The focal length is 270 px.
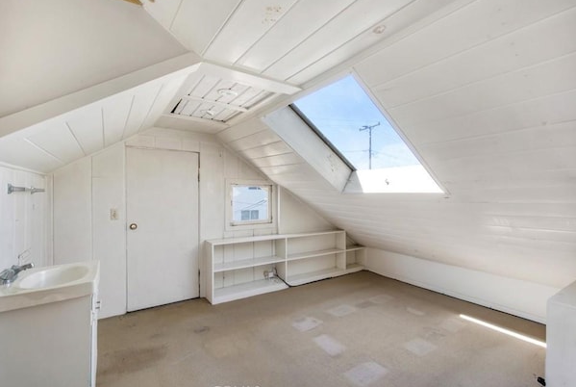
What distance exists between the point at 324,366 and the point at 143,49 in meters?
2.34

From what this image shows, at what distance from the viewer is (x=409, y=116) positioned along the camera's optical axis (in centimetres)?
160

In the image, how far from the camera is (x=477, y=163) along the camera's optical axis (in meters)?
1.65

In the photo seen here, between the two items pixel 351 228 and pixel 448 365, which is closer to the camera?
pixel 448 365

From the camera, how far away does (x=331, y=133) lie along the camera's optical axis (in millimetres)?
2649

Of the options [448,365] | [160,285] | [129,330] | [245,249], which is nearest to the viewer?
[448,365]

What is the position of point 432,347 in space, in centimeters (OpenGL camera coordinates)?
(125, -133, -229)

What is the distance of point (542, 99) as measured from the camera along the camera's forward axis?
1.14 m

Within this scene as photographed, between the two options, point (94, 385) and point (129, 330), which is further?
point (129, 330)

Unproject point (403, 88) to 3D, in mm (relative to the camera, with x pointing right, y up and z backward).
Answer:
(618, 563, -1423)

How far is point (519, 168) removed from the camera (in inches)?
60.7

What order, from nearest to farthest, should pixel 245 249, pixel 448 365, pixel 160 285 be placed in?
1. pixel 448 365
2. pixel 160 285
3. pixel 245 249

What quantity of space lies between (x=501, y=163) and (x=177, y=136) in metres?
3.10

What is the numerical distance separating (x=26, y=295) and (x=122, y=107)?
1.05 m

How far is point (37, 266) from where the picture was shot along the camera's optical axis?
2267mm

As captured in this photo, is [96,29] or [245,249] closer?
[96,29]

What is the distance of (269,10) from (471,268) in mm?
3524

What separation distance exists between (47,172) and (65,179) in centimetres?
19

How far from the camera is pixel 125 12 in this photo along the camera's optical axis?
118 cm

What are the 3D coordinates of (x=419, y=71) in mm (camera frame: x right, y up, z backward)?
(641, 591, -1290)

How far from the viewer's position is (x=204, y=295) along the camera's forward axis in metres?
3.38

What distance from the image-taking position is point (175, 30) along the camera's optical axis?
3.97ft

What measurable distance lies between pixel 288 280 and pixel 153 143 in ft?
8.27
